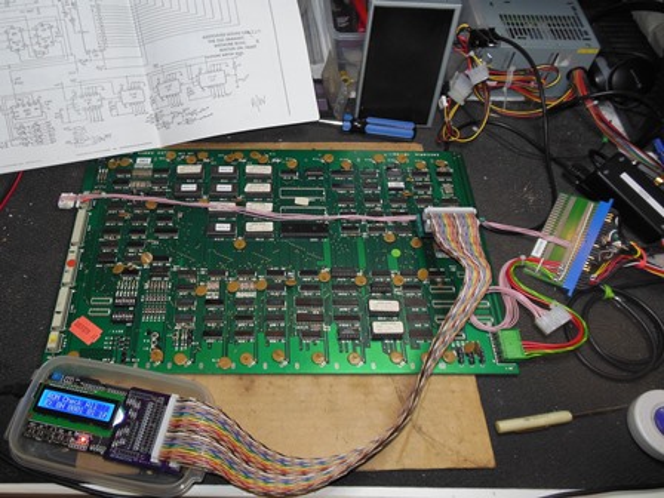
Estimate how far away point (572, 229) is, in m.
0.512
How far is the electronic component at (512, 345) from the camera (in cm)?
46.6
